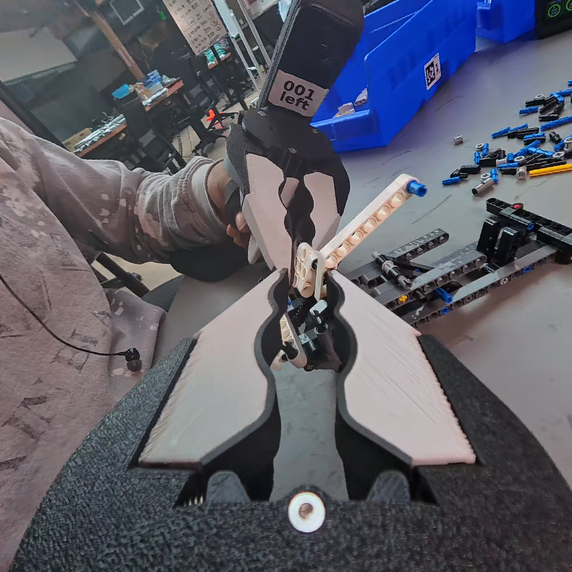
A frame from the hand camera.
Report the depth value at the long white holed beam at pixel (366, 219). 5.8 inches
whether the spot at pixel (443, 438) is farther from the viewer than the small white-and-black lego sub-assembly at pixel (306, 294)
Yes or no? no
Estimate how far from the lens the blue pin at pixel (416, 188) is. 5.3 inches
the depth at the spot at pixel (568, 416)? 5.2 inches
Is the spot at pixel (21, 54) nearer than 80 inches to the camera or not? Yes or no? no
Judge whether the spot at pixel (352, 313) lies more than 2 inches away from the camera. Yes or no? yes
